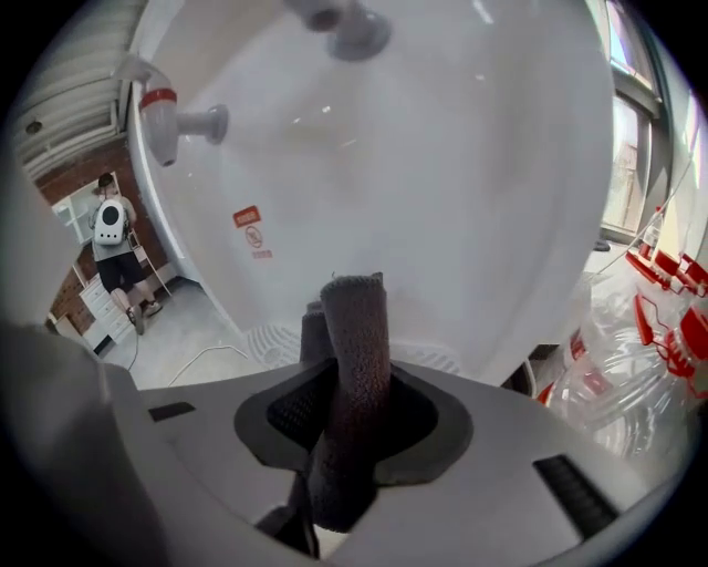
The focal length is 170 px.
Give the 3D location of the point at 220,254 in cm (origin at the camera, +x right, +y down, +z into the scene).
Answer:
(-13.1, -2.5, 13.6)

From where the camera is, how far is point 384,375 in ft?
0.26

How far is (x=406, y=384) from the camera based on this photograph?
7.0 cm

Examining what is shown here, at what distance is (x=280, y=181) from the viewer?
9.4cm

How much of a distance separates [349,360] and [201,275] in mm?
182

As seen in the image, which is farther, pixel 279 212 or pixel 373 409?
pixel 279 212

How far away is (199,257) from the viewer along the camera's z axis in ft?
0.44

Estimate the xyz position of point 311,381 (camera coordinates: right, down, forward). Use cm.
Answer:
(-2.1, 4.8, 7.1)

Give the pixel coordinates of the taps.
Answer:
(178, 114)

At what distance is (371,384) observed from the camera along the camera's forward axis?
78 millimetres

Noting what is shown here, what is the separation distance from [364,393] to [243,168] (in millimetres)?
163

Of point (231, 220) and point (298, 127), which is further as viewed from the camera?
point (231, 220)

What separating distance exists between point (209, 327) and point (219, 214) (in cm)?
125.5

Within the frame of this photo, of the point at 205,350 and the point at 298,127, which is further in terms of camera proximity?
the point at 205,350

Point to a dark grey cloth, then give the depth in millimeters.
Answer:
[352, 388], 77 millimeters

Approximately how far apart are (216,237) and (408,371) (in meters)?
0.19

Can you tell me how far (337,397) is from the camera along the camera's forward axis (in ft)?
0.26

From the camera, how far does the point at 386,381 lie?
0.262 ft

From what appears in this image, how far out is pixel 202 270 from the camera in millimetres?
142
